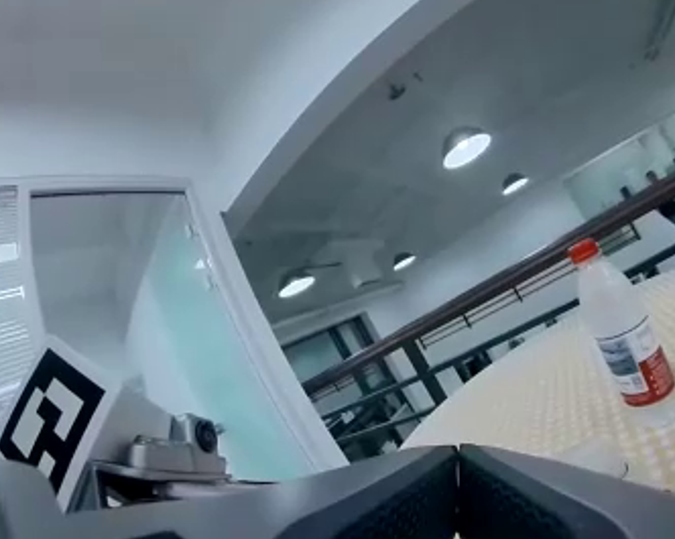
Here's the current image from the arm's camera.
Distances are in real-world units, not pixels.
**How far would I have to move to get from the spot at pixel [192, 332] to the spot at pixel [594, 413] in a straight line? Round it.**
Approximately 2.1 m

**Find which of the spot at pixel [594, 413] and the spot at pixel [192, 332] lies farther from the camera.**
The spot at pixel [192, 332]

**distance from camera to the spot at pixel [568, 440]? Round it.**
Approximately 0.3 m

**What is the distance between the spot at pixel [354, 78] and the spot at pixel [183, 200], measured point to point? Round it.**
Approximately 1.3 m

**I need the actual distance from the spot at pixel [568, 440] to the spot at pixel [240, 375], not the on-screen one. Round it.**
Approximately 1.7 m

**Give the depth of the spot at pixel [224, 161] relative to the camera. Round it.**
Approximately 2.1 m

**From where this photo was taken, how far away is the spot at pixel [240, 375]? Round it.**
Approximately 1.8 m

**Would you say the spot at pixel [354, 78] or the spot at pixel [183, 200] is farther from the camera?**
The spot at pixel [183, 200]

